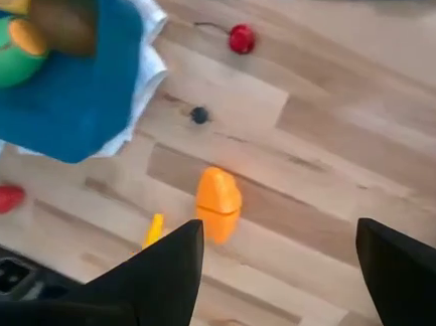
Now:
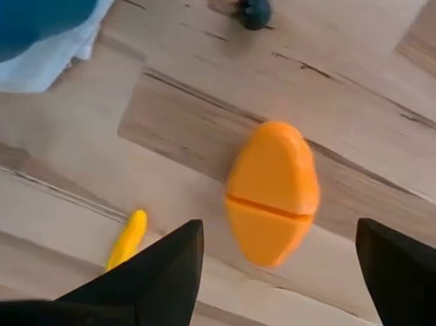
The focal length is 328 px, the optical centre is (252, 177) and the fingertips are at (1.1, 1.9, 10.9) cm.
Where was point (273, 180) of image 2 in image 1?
[210, 195]
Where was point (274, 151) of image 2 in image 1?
[209, 181]
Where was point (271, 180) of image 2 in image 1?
[209, 195]
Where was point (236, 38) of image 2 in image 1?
[195, 126]
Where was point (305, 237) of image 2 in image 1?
[238, 227]
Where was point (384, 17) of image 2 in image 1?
[265, 110]
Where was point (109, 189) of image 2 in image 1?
[143, 202]
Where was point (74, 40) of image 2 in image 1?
[124, 134]
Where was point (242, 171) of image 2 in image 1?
[199, 191]
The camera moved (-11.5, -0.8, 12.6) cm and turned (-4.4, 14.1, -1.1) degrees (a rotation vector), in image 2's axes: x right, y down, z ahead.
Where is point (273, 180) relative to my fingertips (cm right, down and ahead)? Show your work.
Same point in image 1: (210, 195)
Lens distortion: small
Without the rotation = (210, 195) rotated by (4.4, -14.1, 1.1) degrees = (123, 168)
Shift in x = 123 - 273 = -150 px
Pixels from centre = 123 - 252 = -129 px
Depth = (focal length * move right - pixels from centre * move ahead) / shift = (328 * (-11.5) - (-129) * 12.6) / (-150) = (-3772 - (-1625.4)) / (-150) = -2146.6 / (-150) = 14.3 cm
Right of the camera = (x - centre x) * depth / focal length = (273 - 252) * 14.3 / 328 = 0.9 cm
Down from the camera = (y - centre y) * depth / focal length = (180 - 177) * 14.3 / 328 = 0.1 cm
Offset = (right, down, depth) - fingertips = (0.9, 0.1, 14.3) - (1.1, 1.9, 10.9) = (-0.2, -1.8, 3.4) cm
Between the fingers? no
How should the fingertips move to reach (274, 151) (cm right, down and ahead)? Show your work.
Same point in image 1: (209, 181)
Lens distortion: small
Without the rotation = (209, 181) rotated by (4.4, -14.1, 1.1) degrees = (122, 153)
Shift in x = 122 - 274 = -152 px
Pixels from centre = 122 - 252 = -130 px
Depth = (focal length * move right - pixels from centre * move ahead) / shift = (328 * (-11.5) - (-130) * 12.6) / (-152) = (-3772 - (-1638)) / (-152) = -2134 / (-152) = 14.0 cm
Right of the camera = (x - centre x) * depth / focal length = (274 - 252) * 14.0 / 328 = 0.9 cm
Down from the camera = (y - centre y) * depth / focal length = (151 - 177) * 14.0 / 328 = -1.1 cm
Offset = (right, down, depth) - fingertips = (0.9, -1.1, 14.0) - (1.1, 1.9, 10.9) = (-0.2, -3.0, 3.1) cm
Between the fingers? no
